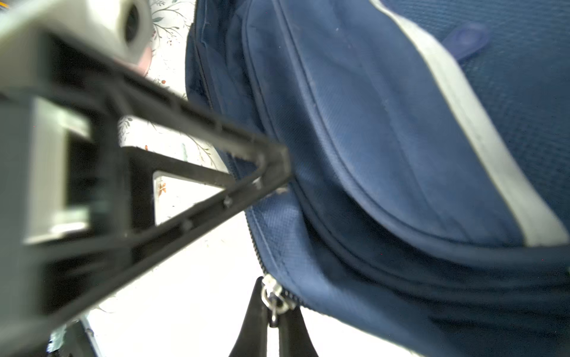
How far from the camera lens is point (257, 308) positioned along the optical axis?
2.83 inches

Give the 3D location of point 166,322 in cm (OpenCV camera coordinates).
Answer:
(-10.8, 13.8, 19.8)

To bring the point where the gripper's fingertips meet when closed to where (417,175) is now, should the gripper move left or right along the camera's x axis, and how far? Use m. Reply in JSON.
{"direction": "right", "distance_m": 0.052}

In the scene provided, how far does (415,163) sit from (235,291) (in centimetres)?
17.4

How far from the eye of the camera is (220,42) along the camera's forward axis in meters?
0.15

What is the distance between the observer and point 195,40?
0.15 meters

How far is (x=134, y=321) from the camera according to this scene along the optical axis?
0.21 metres

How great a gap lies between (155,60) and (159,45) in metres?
0.02

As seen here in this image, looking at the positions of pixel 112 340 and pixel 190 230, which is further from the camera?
pixel 112 340

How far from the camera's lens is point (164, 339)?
0.20 meters

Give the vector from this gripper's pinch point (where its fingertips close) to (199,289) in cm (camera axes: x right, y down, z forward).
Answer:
(-7.2, 5.4, 10.0)

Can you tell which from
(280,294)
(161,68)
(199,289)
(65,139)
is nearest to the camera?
(65,139)

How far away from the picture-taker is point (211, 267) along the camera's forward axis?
19.5cm

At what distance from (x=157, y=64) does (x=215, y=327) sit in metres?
0.31

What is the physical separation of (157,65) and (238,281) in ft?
0.94

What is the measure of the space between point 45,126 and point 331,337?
192 millimetres

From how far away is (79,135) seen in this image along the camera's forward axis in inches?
2.41

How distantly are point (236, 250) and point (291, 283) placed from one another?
0.12 m

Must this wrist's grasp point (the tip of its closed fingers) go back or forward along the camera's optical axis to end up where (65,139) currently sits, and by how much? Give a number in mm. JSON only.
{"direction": "back", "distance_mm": 35}

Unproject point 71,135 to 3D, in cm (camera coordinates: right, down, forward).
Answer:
(-6.1, -1.1, 6.0)

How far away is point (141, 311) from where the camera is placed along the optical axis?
21.0 centimetres

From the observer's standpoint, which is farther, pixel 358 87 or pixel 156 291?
pixel 156 291

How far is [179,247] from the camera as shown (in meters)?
0.07

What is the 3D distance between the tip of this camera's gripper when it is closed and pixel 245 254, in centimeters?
9.8

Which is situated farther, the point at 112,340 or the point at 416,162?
the point at 112,340

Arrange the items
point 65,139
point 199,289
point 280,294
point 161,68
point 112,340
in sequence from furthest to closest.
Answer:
point 161,68, point 112,340, point 199,289, point 280,294, point 65,139

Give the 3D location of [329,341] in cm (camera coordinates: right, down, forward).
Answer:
(4.1, 11.8, 15.1)
